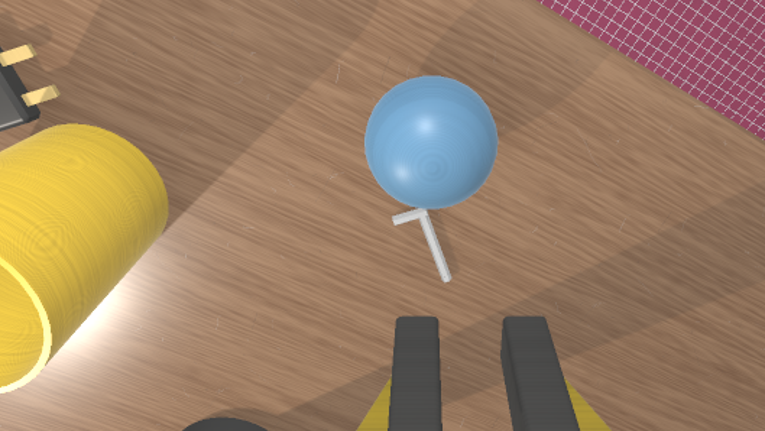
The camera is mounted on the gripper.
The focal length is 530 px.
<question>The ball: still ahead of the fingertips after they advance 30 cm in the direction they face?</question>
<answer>No.</answer>
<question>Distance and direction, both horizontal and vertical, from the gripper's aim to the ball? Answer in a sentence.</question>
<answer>To line the gripper up with the ball, it should move 0.8 cm left and 0.5 cm up.</answer>
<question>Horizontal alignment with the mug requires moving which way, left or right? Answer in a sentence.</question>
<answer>The mug is positioned to the gripper's left.</answer>
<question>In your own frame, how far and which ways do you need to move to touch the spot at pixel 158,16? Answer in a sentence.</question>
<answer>The TCP reaches the spot at pixel 158,16 after a tool-frame translation of 14.9 cm left, 4.9 cm up and 18.4 cm forward.</answer>
